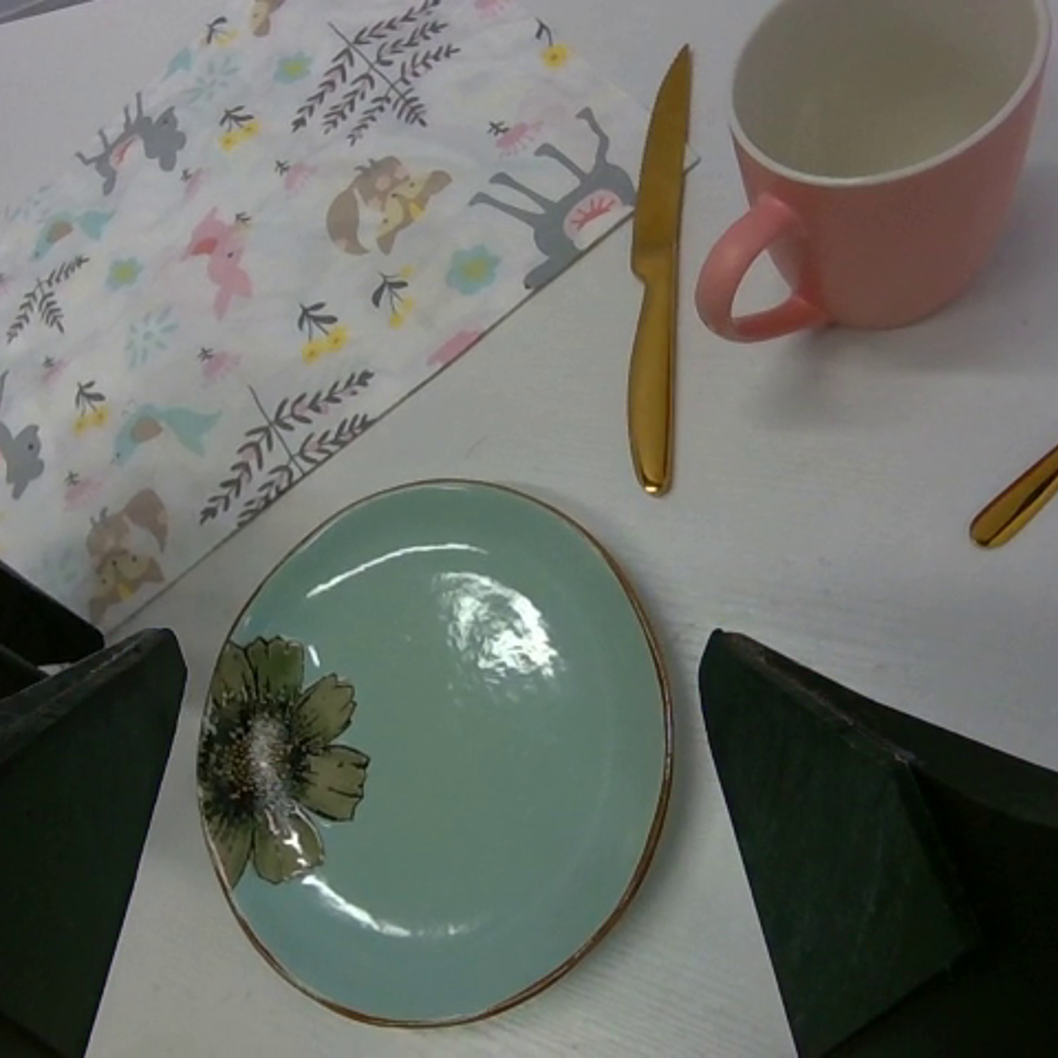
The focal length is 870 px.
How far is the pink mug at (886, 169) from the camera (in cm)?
26.0
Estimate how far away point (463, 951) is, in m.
0.308
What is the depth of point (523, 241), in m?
0.400
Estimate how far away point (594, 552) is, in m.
0.321
